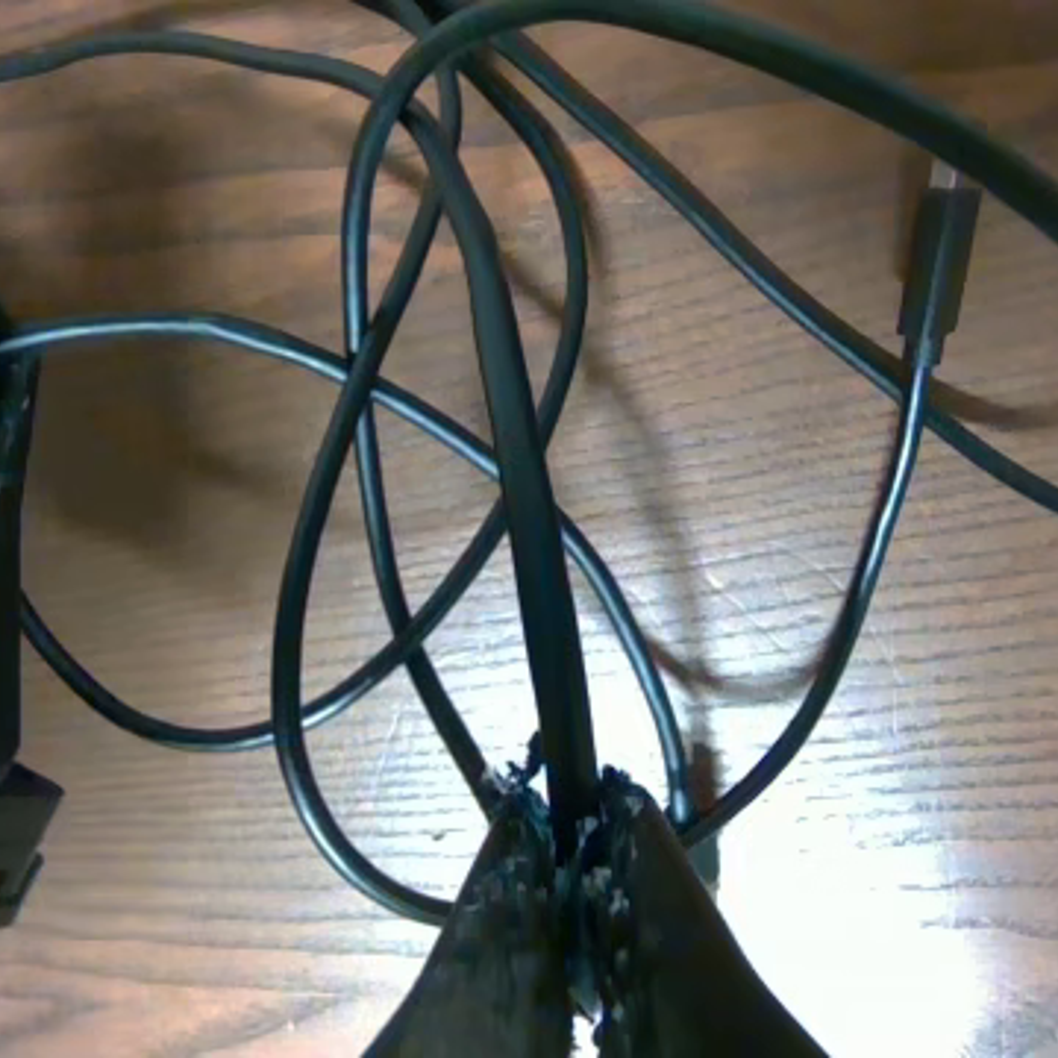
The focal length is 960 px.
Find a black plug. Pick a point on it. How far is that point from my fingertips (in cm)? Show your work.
Where the fingertips would meet: pixel (553, 874), depth: about 9.5 cm
Black plug: pixel (953, 195), depth: about 18.6 cm
Forward = object depth - fingertip depth = 18.6 - 9.5 = 9.1 cm
Right of the fingertips: about 7.8 cm
Down from the fingertips: about -9.9 cm
Total distance = sqrt(forward^2 + right^2 + down^2) = sqrt(9.1^2 + 7.8^2 + (-9.9)^2) = 15.5 cm
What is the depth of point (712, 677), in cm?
21.8
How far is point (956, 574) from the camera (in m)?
0.203
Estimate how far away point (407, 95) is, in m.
0.203
